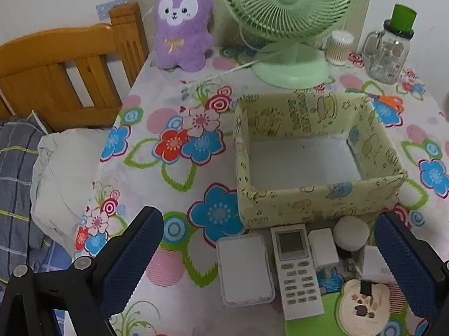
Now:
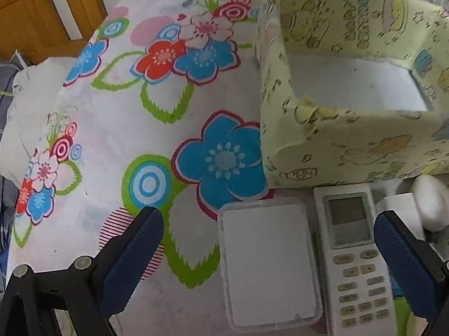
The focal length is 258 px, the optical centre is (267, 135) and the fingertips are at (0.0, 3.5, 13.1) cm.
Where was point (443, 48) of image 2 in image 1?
[365, 125]
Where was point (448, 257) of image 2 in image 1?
[361, 267]
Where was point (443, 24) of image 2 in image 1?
[365, 107]
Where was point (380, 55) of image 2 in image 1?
[322, 133]
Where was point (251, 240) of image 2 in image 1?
[234, 256]
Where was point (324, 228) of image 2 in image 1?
[275, 249]
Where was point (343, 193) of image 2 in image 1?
[288, 230]
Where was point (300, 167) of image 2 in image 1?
[257, 217]
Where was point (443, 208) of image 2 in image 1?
[358, 236]
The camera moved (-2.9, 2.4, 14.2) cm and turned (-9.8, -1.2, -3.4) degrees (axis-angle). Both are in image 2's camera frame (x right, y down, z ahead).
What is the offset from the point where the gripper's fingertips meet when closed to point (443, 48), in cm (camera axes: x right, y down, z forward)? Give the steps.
Same point in image 1: (365, 125)
Lens distortion: too large to triangulate
Depth by eye ≈ 20.9 cm
Right of the camera ≈ 18.3 cm
Down from the camera ≈ -9.1 cm
From the fingertips = (right, down, depth) − fingertips = (18.3, -9.1, 20.9) − (0.0, 3.5, 13.1) = (18.3, -12.6, 7.8) cm
Would closing now pinch that exact spot? no
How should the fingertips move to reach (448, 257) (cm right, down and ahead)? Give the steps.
Same point in image 1: (361, 267)
Lens distortion: too large to triangulate
Depth by eye ≈ 14.9 cm
Right of the camera ≈ 14.3 cm
Down from the camera ≈ 9.6 cm
From the fingertips = (right, down, depth) − fingertips = (14.3, 9.6, 14.9) − (0.0, 3.5, 13.1) = (14.3, 6.1, 1.8) cm
Would closing now pinch that exact spot? no
